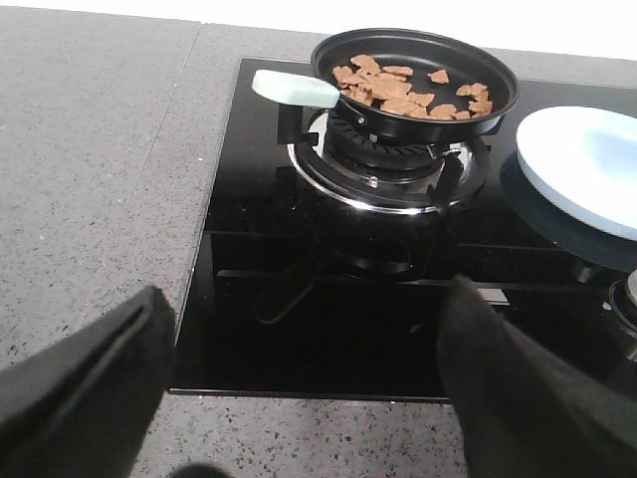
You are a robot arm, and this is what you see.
Q1. Is it the case that the point at [622, 189] is closer to the camera than the point at [158, 211]? (Y/N)
A1. N

Q2. What's the camera depth reading for the point at [201, 114]?
A2. about 480 millimetres

Q3. How far from the camera would you say the point at [306, 417] is?
A3. about 266 millimetres

Q4. Depth estimate for the point at [542, 151], please.
A4. about 458 millimetres

